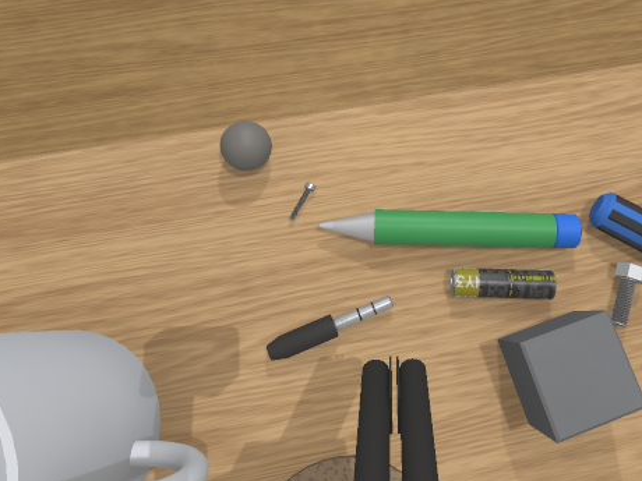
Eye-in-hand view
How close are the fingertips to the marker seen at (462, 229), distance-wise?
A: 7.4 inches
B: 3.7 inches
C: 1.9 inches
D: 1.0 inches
B: 3.7 inches
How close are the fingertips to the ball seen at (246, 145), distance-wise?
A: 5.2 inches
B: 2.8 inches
A: 5.2 inches
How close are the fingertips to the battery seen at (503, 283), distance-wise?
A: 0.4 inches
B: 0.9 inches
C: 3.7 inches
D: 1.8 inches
C: 3.7 inches
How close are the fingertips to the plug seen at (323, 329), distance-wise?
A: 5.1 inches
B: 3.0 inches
B: 3.0 inches
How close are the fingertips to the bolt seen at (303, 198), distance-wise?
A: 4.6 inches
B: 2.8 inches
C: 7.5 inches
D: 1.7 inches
A: 4.6 inches
